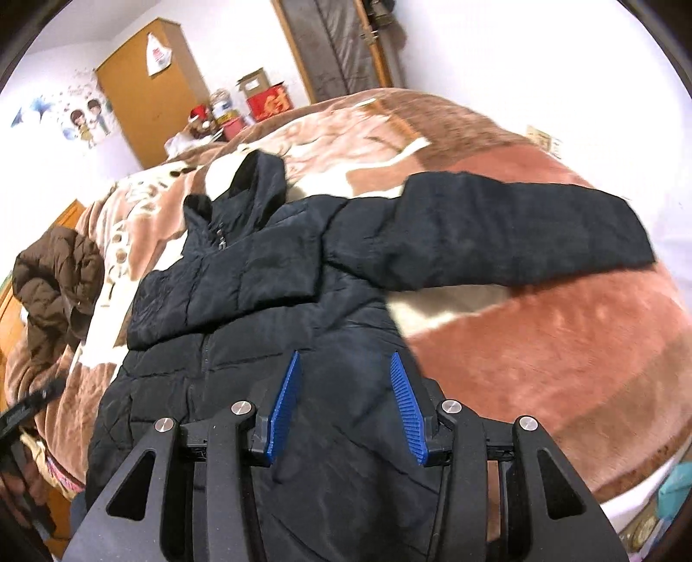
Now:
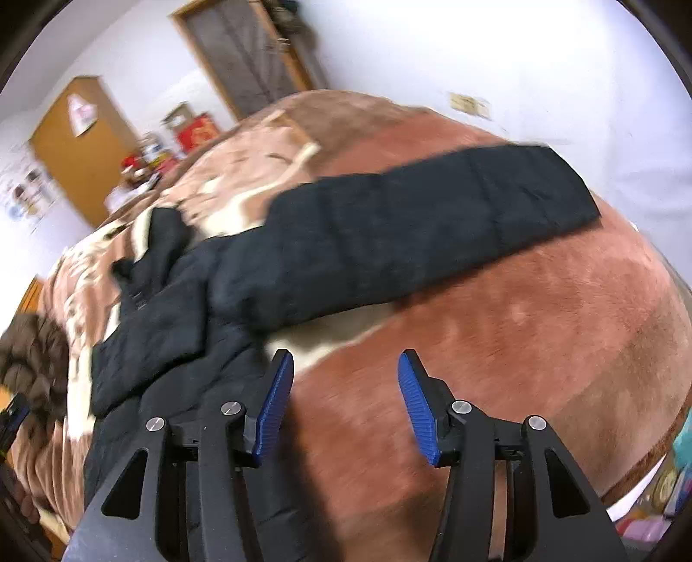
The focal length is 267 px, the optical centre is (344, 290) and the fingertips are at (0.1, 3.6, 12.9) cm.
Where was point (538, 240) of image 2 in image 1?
[615, 267]
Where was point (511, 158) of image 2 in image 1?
[603, 202]
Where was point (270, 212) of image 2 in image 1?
[405, 186]
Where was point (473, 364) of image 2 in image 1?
[571, 343]
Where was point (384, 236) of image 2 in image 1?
[516, 234]
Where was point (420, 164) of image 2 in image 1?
[539, 185]
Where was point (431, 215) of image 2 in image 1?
[550, 228]
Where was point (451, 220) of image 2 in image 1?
[564, 236]
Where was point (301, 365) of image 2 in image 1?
[424, 325]
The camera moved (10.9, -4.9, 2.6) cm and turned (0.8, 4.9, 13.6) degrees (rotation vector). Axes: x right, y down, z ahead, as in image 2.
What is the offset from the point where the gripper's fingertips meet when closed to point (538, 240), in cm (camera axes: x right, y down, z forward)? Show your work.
Same point in image 1: (615, 267)
Lens distortion: too large to triangulate
Depth: about 17.3 cm
Right of the camera: about 15.9 cm
Down from the camera: about -4.1 cm
Offset = (right, down, depth) - fingertips = (15.9, -4.1, 17.3) - (0.1, 3.6, 12.9) = (15.8, -7.7, 4.4) cm
Between the fingers? no
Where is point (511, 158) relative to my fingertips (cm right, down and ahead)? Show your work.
Same point in image 1: (603, 202)
Lens distortion: too large to triangulate
Depth: about 19.2 cm
Right of the camera: about 15.8 cm
Down from the camera: about -12.5 cm
Offset = (right, down, depth) - fingertips = (15.8, -12.5, 19.2) - (0.1, 3.6, 12.9) = (15.7, -16.1, 6.3) cm
Between the fingers? no
